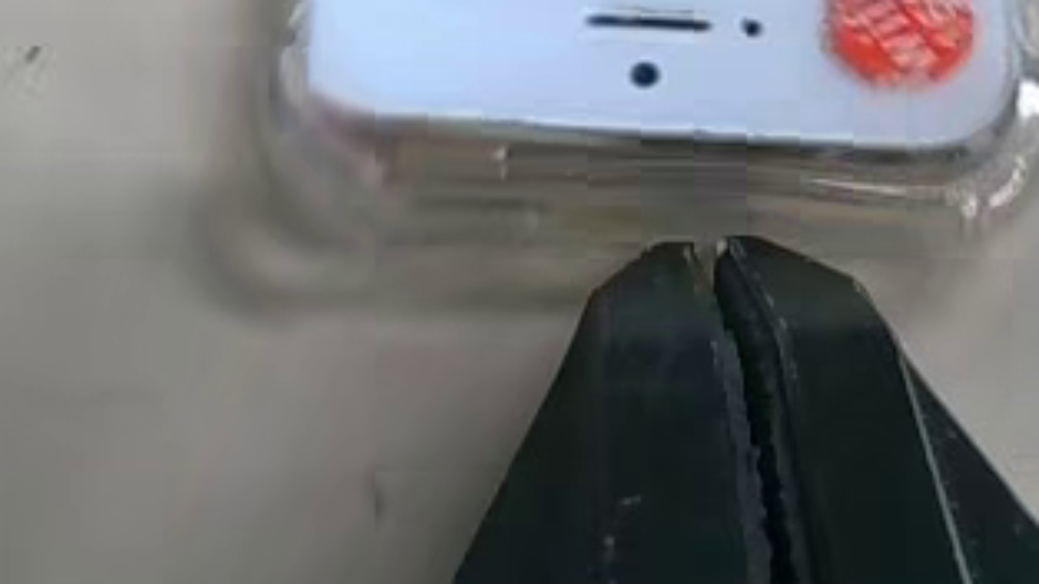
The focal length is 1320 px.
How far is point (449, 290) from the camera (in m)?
0.102
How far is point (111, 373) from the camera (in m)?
0.098
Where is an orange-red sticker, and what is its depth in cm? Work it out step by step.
Location: (901, 31)
Edges: (828, 29), (974, 29)
Size in the image = 974 - 828 = 146 px
Actual size ≈ 1.2 cm
Distance = focal length * actual size / size in the image = 1320 * 1.2 / 146 = 10.8 cm
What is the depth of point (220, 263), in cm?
10.2
